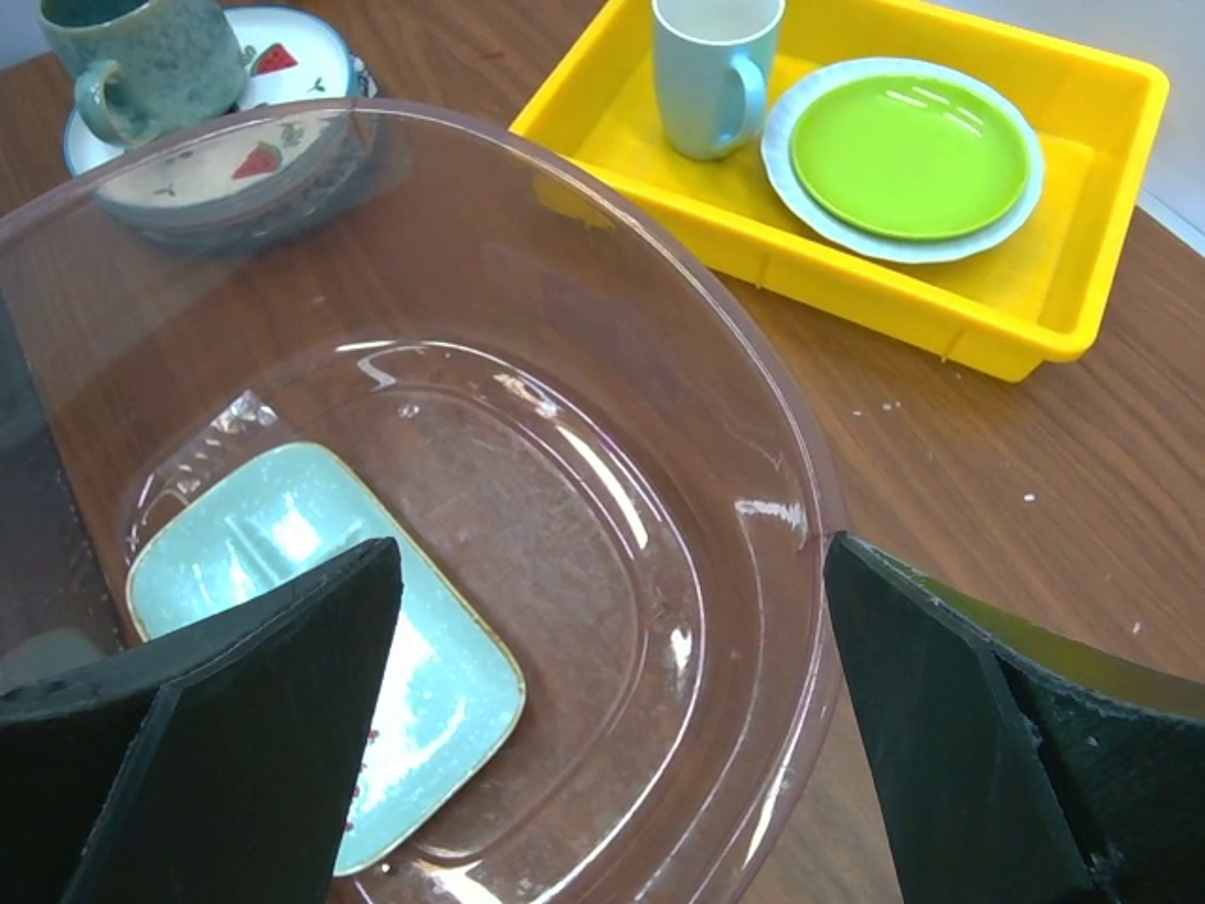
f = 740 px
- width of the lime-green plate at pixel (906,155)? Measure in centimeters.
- 15.0 cm
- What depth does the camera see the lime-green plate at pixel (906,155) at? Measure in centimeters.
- 48.8 cm
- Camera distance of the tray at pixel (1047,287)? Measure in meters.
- 0.481 m
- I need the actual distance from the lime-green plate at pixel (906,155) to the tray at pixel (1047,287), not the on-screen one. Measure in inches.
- 5.0 in
